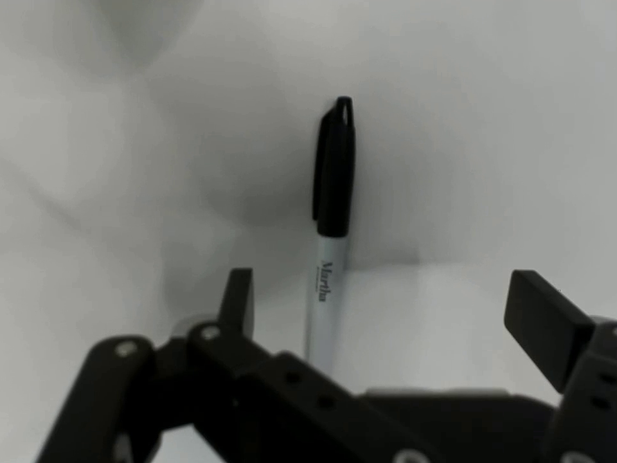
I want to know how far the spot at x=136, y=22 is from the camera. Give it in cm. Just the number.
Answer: 17.3
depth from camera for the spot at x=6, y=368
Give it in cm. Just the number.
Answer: 21.3
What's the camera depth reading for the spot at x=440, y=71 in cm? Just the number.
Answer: 18.5
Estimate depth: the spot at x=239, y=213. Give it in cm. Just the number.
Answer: 19.8
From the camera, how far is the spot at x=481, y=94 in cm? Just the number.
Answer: 18.9
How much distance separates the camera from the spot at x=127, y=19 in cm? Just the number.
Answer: 17.3
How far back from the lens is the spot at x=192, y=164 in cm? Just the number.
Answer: 19.0
